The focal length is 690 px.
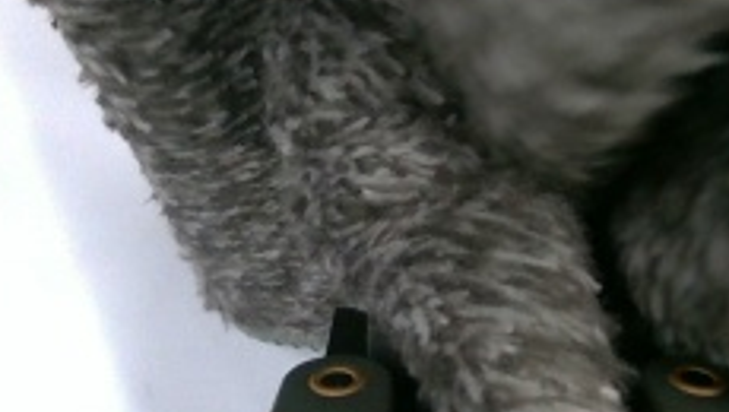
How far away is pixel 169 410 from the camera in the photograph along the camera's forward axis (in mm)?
138

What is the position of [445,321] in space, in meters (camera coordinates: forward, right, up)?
(0.072, 0.009, -0.012)

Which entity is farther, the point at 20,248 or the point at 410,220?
the point at 20,248

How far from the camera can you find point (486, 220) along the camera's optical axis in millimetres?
76

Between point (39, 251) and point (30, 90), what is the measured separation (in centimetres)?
4.3

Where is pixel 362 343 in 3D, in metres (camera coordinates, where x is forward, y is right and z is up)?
(0.089, 0.000, -0.018)

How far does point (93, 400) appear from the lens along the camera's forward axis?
14.0 centimetres

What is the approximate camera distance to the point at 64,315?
0.148 meters

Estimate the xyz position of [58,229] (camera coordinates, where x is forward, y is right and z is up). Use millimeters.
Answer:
(157, -67, -5)

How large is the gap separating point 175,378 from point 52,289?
0.114ft

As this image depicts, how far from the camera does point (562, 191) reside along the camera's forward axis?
7.8 cm

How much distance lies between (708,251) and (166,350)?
105 millimetres

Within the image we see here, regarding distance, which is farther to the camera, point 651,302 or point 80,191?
point 80,191

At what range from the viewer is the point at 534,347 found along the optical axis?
6.7 centimetres

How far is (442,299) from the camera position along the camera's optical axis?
7.4 centimetres

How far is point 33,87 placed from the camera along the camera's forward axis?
17.3cm

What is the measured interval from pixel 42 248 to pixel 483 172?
0.114m

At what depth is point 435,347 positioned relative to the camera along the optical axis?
0.072 m

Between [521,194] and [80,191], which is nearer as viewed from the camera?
[521,194]
